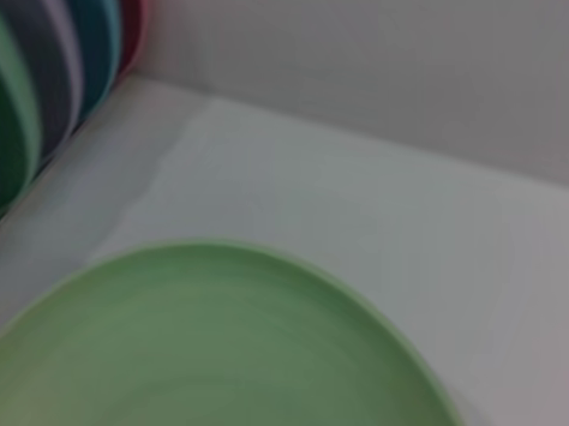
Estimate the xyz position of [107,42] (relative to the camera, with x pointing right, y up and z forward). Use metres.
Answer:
(-0.084, 0.081, 0.349)

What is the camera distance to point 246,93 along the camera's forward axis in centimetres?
43.5

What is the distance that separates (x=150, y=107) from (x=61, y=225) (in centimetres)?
9.8

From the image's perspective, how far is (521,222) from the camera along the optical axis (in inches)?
15.51

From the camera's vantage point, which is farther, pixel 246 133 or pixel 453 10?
pixel 246 133

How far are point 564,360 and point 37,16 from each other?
0.28 m

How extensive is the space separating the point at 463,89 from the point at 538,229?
0.09 meters

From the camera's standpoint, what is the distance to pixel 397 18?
13.69 inches

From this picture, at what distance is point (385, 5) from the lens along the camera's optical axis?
0.34 m

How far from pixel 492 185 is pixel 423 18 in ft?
0.38

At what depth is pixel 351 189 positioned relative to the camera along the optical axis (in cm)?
41.6

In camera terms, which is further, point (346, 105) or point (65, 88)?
point (346, 105)

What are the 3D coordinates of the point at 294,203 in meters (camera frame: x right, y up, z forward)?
(0.006, 0.005, 0.412)

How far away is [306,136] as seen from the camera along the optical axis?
44.0cm

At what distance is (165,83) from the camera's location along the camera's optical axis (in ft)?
1.54

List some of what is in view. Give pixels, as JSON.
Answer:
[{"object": "plate", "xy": [205, 376]}]

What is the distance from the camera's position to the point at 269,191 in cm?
41.8
